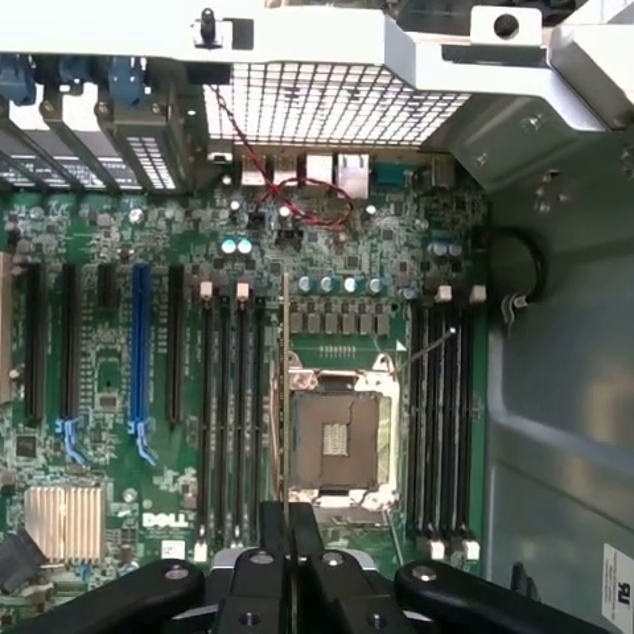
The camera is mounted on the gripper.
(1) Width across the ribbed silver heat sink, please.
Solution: 45 mm
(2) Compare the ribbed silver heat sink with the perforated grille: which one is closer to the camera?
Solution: the perforated grille
